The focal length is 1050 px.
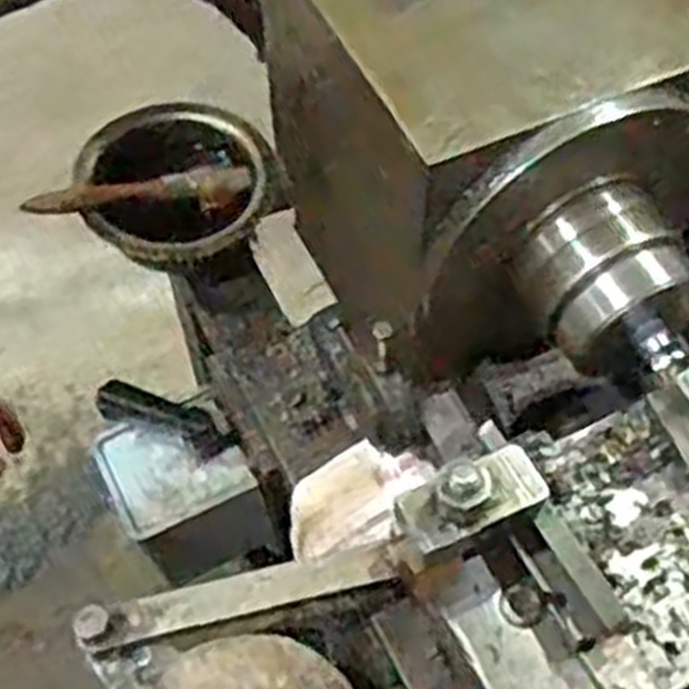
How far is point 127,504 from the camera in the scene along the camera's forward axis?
2.361 ft

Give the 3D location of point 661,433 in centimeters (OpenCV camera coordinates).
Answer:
(13.6, 3.8, 44.2)

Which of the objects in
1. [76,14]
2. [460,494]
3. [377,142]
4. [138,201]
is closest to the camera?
[460,494]

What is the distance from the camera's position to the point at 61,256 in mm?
1710

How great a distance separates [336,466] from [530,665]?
0.898 feet

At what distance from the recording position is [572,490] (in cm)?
43.4

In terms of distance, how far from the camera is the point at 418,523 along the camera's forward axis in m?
0.387

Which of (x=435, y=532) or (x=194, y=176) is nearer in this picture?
(x=435, y=532)

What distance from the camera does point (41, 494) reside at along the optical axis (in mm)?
1470

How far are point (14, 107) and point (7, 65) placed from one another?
0.264 ft

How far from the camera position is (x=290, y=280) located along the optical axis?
73.4cm

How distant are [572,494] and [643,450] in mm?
37

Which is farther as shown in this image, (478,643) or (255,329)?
(255,329)

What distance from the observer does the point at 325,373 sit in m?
0.702

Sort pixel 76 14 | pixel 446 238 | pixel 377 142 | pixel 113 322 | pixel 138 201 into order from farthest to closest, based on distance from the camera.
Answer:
1. pixel 76 14
2. pixel 113 322
3. pixel 138 201
4. pixel 377 142
5. pixel 446 238

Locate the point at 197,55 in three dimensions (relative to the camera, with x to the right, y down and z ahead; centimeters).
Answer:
(-26.4, -52.0, 192.1)

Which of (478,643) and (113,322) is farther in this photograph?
(113,322)

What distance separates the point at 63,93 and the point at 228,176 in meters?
1.274

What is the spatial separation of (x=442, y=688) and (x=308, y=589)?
0.226 feet

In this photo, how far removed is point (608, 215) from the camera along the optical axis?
438mm

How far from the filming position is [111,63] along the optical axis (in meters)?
1.894

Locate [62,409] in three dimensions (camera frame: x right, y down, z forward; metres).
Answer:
(-0.421, 0.098, 1.583)

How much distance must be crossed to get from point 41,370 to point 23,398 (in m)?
0.050
